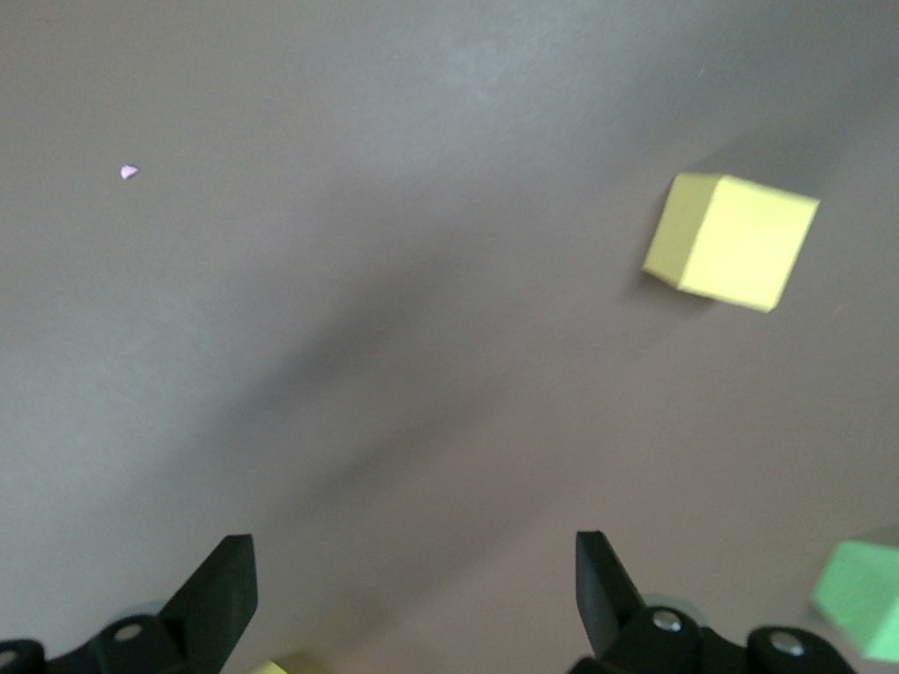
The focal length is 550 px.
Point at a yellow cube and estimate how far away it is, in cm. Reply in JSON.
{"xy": [728, 238], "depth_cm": 30.5}
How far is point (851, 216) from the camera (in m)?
0.36
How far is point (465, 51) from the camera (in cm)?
32.2
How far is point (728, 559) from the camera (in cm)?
44.3
